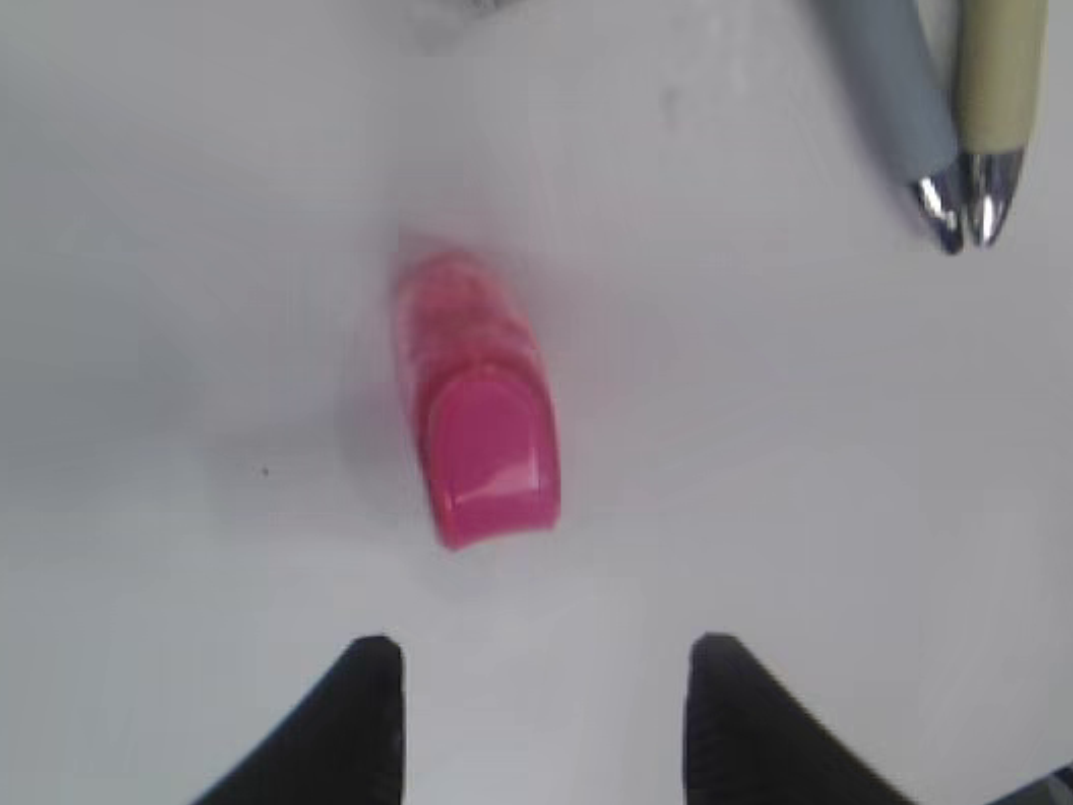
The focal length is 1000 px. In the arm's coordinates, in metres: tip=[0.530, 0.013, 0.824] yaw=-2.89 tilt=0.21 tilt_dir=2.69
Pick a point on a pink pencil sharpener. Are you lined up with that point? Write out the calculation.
Pink pencil sharpener: at (478, 429)
Where the gripper would land: (488, 465)
Offset right in the picture ≈ -0.006 m
Offset up in the picture ≈ 0.025 m
Picture right, in the arm's axes = (cos(yaw), sin(yaw)) = (cos(-2.89), sin(-2.89)) = (-0.969, -0.249)
Picture up, in the arm's axes = (-sin(yaw), cos(yaw)) = (0.249, -0.969)
Move = offset right × picture right + offset up × picture up = -0.006 × (-0.969, -0.249) + 0.025 × (0.249, -0.969) = (0.012, -0.023) m
Goal = tip + move = (0.530, 0.013) + (0.012, -0.023) = (0.542, -0.010) m
Length of the move = √(0.012² + (-0.023)²) = 0.026 m
Lined up (within 0.02 m)? 0.026 ≥ 0.02, so no
